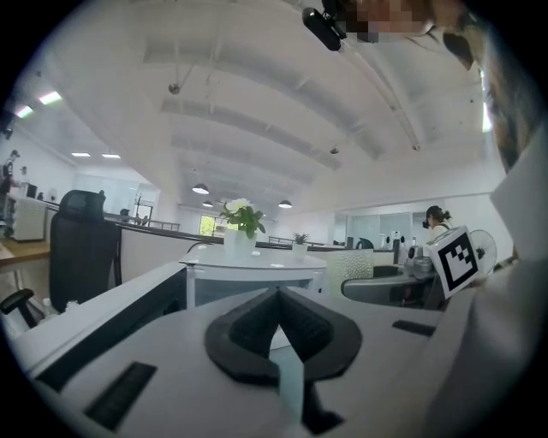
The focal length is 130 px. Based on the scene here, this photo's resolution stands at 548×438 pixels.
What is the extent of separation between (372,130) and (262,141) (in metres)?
2.72

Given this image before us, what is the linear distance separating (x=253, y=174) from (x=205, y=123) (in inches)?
89.81

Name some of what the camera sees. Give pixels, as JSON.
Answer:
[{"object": "cup", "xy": [350, 273]}]

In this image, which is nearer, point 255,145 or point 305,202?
point 255,145

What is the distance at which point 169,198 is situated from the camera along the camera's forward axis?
4.35m

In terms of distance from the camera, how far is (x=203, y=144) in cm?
315.0

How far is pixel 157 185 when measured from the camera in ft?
12.01

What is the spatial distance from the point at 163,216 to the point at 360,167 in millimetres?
7075

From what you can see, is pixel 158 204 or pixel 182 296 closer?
pixel 182 296

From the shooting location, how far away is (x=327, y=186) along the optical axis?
430.9cm

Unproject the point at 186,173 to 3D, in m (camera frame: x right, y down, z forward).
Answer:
(-3.397, -1.782, 4.173)

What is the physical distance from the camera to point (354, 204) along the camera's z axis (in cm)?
334.9

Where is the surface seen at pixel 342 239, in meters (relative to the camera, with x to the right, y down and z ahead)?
(2.614, 0.757, 4.729)

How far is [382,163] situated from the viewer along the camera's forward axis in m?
2.64

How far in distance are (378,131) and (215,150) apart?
14.091ft

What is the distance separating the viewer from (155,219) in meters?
3.71

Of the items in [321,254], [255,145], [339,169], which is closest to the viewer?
[321,254]

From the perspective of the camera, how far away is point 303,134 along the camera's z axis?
2859 mm
